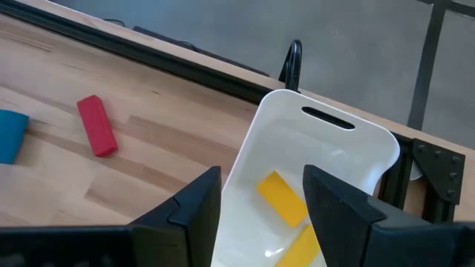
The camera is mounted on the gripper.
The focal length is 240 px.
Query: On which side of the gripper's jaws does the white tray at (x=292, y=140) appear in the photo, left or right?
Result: Right
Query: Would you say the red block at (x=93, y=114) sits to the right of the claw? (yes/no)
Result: No
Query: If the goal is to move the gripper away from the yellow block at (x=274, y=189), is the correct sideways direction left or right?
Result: Left
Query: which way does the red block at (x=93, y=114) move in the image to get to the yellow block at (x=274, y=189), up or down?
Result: Down
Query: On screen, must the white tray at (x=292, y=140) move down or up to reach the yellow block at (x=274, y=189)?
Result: Down
